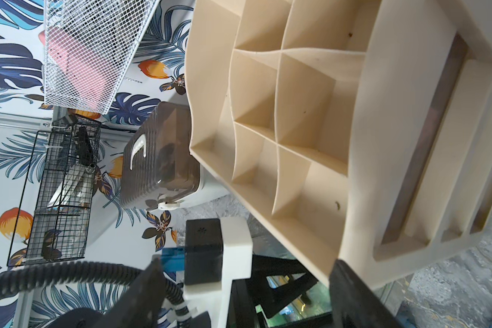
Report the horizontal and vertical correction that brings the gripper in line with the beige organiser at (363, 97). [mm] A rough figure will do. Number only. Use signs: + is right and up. (+43, +56)
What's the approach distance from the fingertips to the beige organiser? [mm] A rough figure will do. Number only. 30
